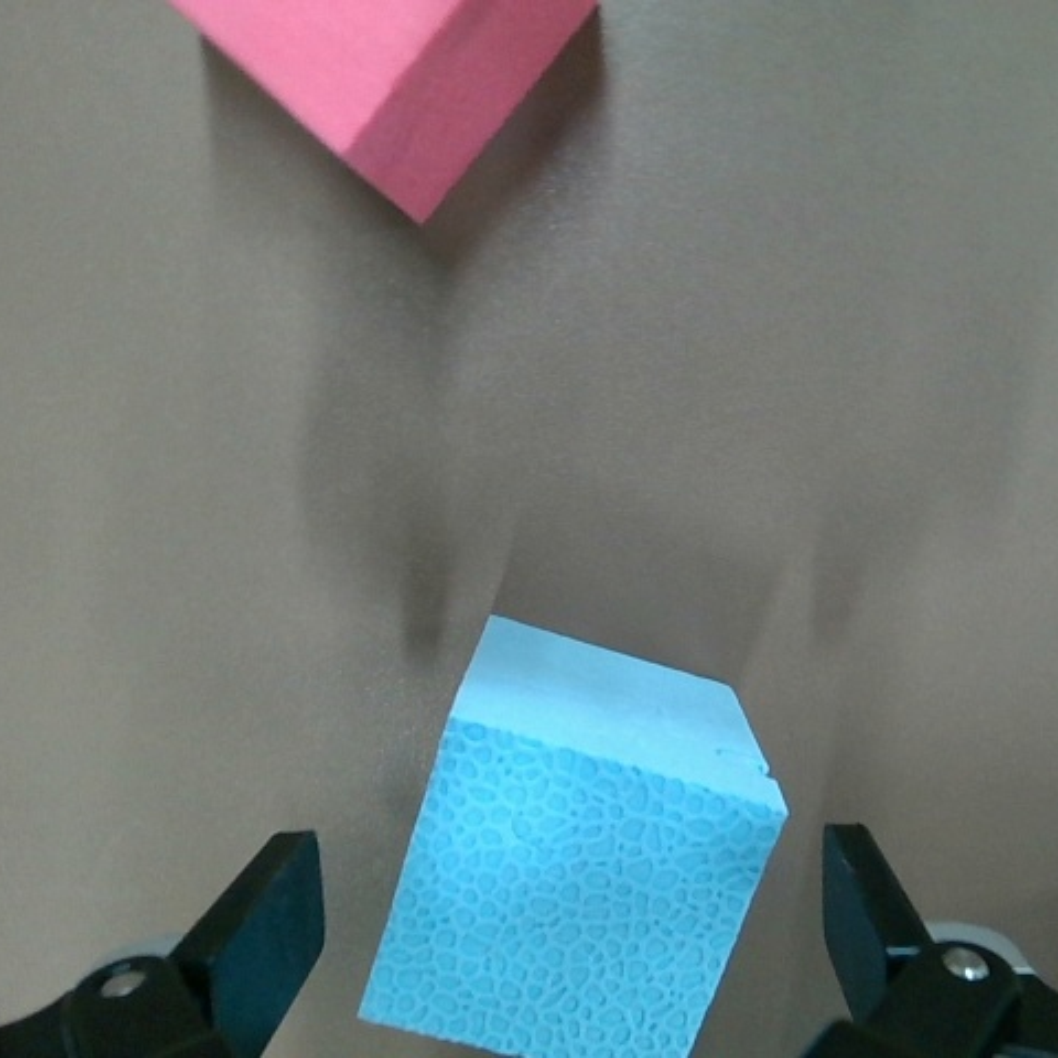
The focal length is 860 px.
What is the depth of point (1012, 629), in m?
0.203
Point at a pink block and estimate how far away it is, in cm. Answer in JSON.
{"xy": [406, 87], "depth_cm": 12.7}
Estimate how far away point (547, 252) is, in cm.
18.3
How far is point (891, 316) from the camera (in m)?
0.188
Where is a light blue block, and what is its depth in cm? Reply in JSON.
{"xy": [602, 816], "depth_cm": 14.0}
